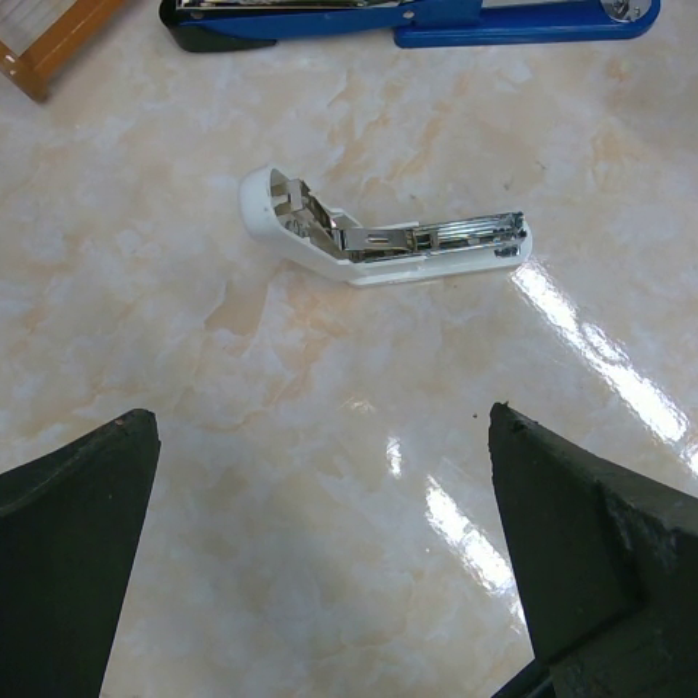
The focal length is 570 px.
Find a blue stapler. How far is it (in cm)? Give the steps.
Location: (202, 25)
Opposite edges: (167, 26), (649, 26)
Span in the image = 649 - 167 = 482 px
Physical span ≈ 28.0 cm
Distance = focal length * physical span / span in the image = 570 * 28.0 / 482 = 33.1 cm
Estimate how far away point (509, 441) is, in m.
0.130
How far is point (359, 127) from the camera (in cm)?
33.7
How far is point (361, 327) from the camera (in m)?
0.320
